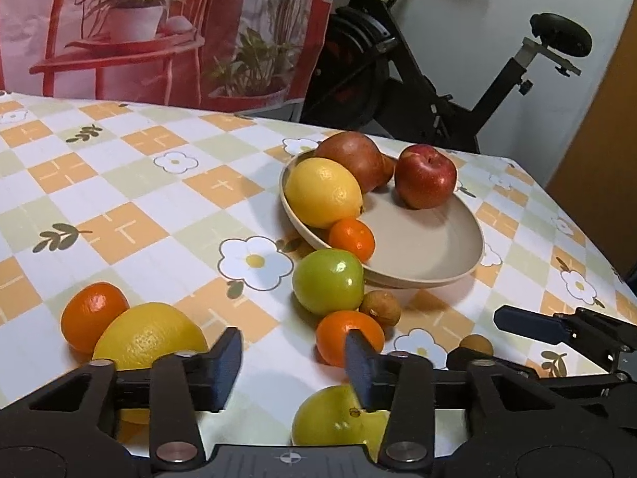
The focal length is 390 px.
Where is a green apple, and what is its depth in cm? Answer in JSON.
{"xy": [326, 277], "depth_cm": 23.7}
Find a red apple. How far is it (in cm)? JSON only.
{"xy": [425, 173], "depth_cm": 35.1}
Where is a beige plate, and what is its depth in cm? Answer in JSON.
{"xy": [425, 248], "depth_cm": 34.0}
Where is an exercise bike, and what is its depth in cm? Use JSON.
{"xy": [352, 88], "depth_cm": 133.2}
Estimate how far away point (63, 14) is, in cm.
57.5
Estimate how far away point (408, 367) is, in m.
0.098
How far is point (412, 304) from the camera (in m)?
0.290
